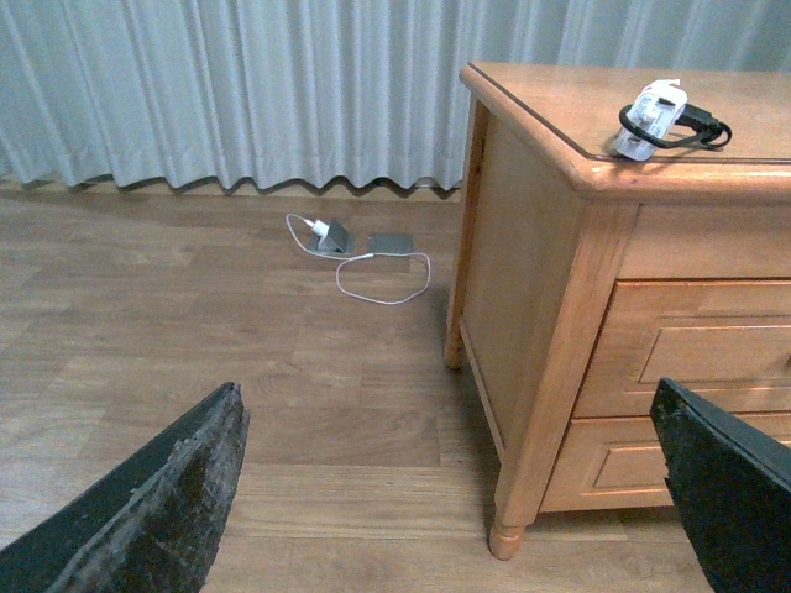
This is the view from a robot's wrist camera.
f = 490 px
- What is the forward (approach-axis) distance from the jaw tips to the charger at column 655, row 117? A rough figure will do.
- Estimated 22 cm.
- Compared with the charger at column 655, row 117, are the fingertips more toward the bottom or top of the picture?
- The fingertips are closer to the bottom edge than the charger at column 655, row 117.
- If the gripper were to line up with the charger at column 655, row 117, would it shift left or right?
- Right.
